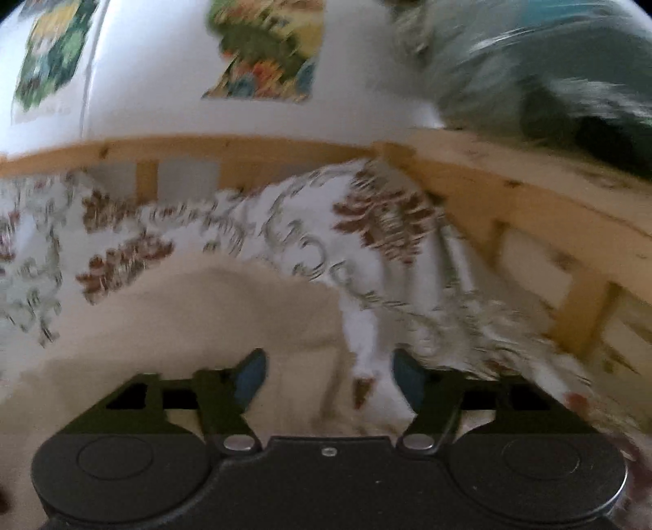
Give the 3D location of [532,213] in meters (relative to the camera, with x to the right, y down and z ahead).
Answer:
(0.234, -0.078, 0.291)

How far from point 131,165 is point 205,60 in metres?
0.280

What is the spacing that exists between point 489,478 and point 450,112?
0.484 m

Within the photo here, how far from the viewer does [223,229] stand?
42.5cm

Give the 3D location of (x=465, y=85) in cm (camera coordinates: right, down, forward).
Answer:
(17.7, -25.5, 31.1)

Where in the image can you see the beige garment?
(204, 318)

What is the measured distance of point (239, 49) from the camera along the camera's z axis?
0.502 m

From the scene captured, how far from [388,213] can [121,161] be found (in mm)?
548

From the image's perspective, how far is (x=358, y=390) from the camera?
216 mm

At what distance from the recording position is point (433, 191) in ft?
1.616

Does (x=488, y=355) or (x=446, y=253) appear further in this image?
(x=446, y=253)

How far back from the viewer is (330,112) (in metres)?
0.612

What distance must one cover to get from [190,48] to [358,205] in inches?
21.04

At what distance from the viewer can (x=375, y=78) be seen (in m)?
0.591

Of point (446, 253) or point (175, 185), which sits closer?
point (446, 253)

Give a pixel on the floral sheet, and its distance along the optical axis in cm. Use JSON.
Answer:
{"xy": [367, 261], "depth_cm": 37.2}

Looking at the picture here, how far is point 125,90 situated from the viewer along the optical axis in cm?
46.9

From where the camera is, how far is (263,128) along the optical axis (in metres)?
0.597

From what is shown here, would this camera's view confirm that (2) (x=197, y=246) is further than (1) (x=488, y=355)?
Yes
